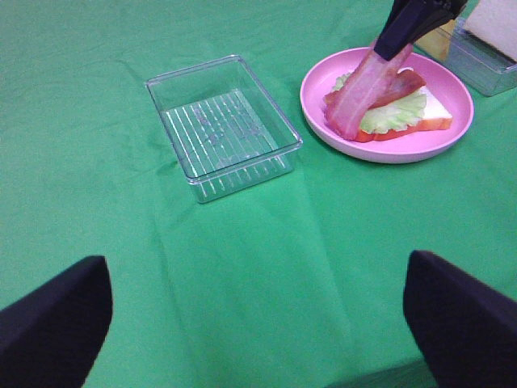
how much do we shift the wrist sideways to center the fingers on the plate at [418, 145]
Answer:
Right 0.198 metres
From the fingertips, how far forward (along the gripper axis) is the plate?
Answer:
About 0.356 metres
